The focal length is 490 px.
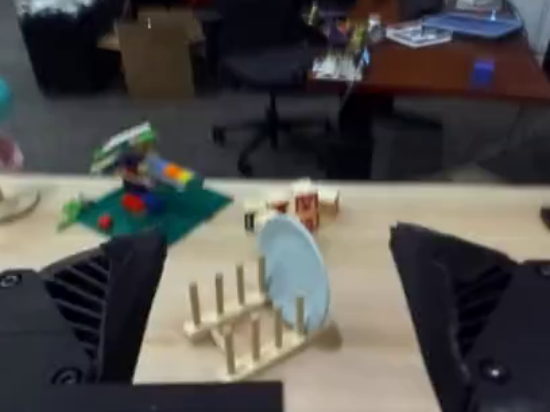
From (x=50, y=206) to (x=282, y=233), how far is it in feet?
1.283

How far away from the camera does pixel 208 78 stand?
11.915ft

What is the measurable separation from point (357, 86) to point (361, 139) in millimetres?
1342

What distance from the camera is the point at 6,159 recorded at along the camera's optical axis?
692 millimetres

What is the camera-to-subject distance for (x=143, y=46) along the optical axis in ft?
10.276

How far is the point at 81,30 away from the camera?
10.168 feet

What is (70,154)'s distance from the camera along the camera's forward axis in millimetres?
2687

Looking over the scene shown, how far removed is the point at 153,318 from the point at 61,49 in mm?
3133

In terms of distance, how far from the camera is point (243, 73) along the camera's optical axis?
2.166m

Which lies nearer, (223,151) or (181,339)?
(181,339)

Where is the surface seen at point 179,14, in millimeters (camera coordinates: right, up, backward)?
(-653, 1322, -3371)

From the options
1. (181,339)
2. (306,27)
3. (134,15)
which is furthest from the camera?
(134,15)

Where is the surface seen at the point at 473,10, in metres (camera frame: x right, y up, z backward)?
(0.808, 0.799, -1.993)

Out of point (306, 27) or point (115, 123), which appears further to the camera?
point (115, 123)

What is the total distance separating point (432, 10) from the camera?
79.66 inches

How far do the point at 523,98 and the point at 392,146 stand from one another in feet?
4.685

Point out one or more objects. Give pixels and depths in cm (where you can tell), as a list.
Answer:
- dish rack (241, 326)
- sky-blue plate (291, 273): 47.5 cm

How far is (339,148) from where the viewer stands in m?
2.640
